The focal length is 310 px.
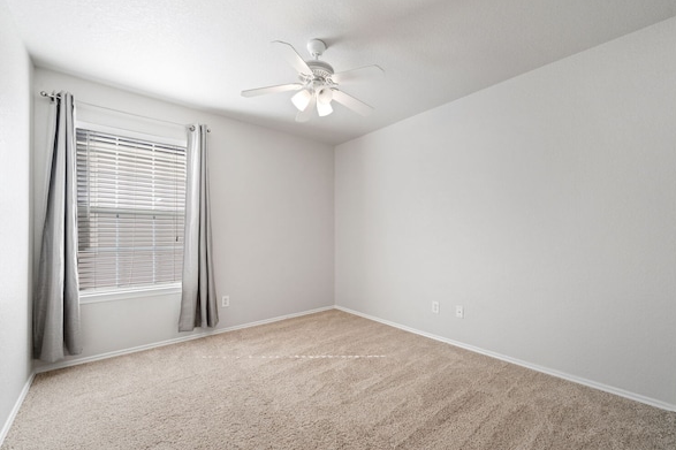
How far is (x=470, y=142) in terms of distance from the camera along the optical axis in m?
2.99

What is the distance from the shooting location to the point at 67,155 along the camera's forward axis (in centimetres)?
266

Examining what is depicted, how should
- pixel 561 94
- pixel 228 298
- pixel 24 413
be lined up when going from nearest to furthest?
pixel 24 413, pixel 561 94, pixel 228 298

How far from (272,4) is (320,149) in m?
2.65

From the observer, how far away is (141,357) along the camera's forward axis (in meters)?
2.90

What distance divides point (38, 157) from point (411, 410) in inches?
135

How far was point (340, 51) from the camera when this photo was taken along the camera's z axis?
2315mm

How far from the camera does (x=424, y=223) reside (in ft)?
11.2

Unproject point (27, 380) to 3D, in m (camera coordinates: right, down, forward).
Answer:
(-2.25, 1.13, 2.34)

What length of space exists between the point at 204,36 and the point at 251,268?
2.45 meters

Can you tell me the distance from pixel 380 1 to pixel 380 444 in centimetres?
248

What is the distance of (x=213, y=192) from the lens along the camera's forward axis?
3562 millimetres

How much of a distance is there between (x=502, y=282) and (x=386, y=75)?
2.07 m

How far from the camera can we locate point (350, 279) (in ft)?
14.4

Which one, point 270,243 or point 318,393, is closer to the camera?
point 318,393

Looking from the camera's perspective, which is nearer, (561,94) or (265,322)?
(561,94)

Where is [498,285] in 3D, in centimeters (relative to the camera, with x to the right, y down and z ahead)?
(144, 55, 274)

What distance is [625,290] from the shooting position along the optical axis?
2.04 m

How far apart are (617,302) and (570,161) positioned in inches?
41.5

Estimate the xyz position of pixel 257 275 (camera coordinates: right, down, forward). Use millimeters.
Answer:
(-984, 629, 3877)

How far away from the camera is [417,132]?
3.51 m

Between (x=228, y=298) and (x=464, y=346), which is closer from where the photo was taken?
(x=464, y=346)

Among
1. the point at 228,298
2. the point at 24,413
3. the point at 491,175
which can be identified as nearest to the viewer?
the point at 24,413
